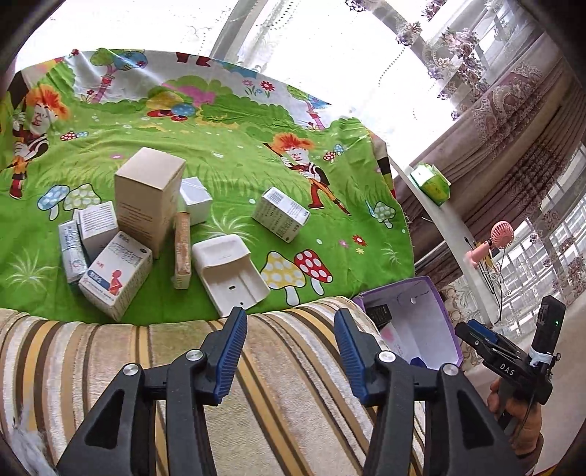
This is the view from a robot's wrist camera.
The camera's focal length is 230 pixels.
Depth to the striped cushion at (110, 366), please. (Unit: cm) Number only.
9.2

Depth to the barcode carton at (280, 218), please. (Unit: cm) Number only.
30.1

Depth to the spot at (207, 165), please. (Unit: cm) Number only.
33.7

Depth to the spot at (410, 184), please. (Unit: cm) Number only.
61.4

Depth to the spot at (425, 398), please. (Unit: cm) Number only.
6.0

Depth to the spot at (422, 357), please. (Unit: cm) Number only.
47.6

